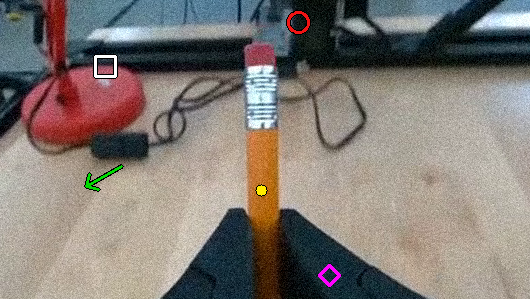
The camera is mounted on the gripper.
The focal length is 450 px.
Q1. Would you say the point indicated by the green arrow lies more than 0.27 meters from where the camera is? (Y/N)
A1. Y

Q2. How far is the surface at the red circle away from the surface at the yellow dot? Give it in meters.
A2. 0.506

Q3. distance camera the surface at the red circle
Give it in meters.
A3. 0.573

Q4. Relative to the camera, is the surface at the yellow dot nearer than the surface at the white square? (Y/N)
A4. Y

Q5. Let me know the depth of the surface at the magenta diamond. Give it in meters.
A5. 0.073

